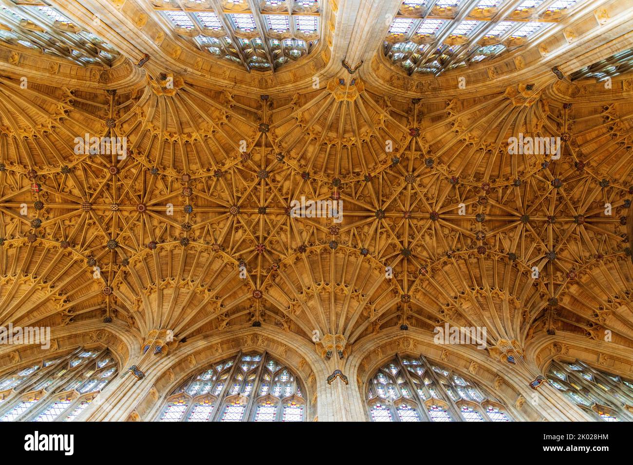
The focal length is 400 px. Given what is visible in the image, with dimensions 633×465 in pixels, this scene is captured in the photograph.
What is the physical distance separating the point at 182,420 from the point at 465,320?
11.9m

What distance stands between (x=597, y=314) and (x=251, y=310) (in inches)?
597

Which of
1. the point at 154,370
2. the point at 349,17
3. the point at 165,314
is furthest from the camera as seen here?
the point at 165,314

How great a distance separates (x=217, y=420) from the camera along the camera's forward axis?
12.7 metres

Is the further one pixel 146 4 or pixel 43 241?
pixel 43 241

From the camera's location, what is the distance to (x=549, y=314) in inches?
714

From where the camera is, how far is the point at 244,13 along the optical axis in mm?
13047

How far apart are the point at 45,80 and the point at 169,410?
505 inches

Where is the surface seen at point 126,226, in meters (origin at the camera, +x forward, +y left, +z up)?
(18.83, 8.84, 0.28)

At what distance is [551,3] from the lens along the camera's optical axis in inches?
472

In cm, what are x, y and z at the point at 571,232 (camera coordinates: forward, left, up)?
(1923, -1213, 1)

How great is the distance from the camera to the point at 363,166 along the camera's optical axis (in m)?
18.9

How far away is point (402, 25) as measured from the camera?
14211 mm

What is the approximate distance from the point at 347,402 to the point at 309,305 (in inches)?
254

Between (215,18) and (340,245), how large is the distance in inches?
422

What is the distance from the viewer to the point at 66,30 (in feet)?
42.7

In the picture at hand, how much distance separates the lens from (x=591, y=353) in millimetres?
16469

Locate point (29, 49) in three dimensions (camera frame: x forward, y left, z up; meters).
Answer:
(14.48, 10.25, 6.56)

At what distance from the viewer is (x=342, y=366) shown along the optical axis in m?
14.3

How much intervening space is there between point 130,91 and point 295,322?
11.9 metres

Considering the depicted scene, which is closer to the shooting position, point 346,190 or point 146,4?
point 146,4

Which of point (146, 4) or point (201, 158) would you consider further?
point (201, 158)

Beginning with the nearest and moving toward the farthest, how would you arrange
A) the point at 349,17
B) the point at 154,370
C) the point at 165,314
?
the point at 349,17 → the point at 154,370 → the point at 165,314
